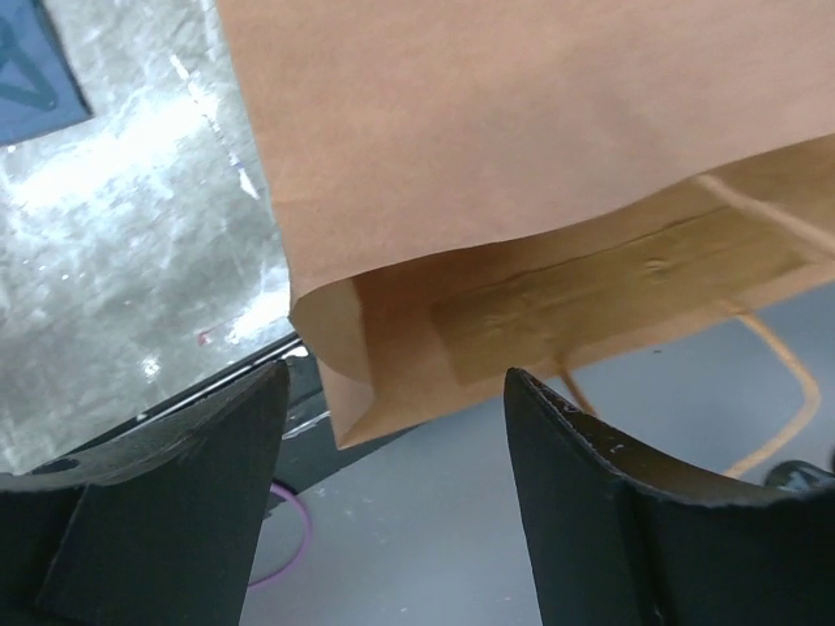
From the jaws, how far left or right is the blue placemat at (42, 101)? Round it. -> left by 24 centimeters
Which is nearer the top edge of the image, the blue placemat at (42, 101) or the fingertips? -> the blue placemat at (42, 101)
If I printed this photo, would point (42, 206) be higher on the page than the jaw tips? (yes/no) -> yes
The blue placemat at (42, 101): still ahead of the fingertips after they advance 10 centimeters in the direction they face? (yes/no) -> yes
